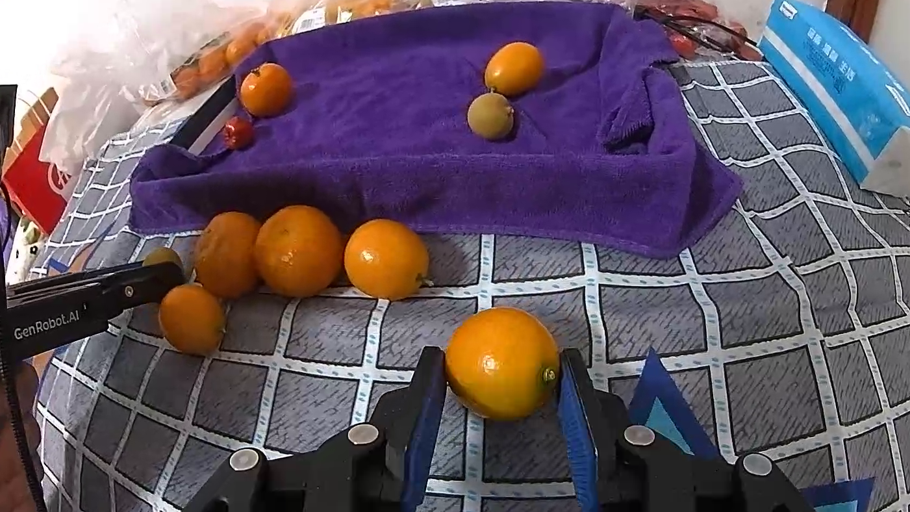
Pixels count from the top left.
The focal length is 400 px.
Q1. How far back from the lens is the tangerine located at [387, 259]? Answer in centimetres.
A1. About 14 cm.

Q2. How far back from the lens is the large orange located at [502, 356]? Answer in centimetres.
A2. About 10 cm.

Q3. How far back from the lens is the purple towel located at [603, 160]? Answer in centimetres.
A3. About 14 cm.

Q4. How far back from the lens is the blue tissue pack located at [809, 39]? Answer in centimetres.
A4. About 18 cm.

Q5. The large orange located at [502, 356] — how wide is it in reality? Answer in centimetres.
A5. I'd put it at 3 cm.

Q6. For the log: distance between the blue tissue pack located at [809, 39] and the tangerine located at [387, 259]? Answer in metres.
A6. ~0.29 m

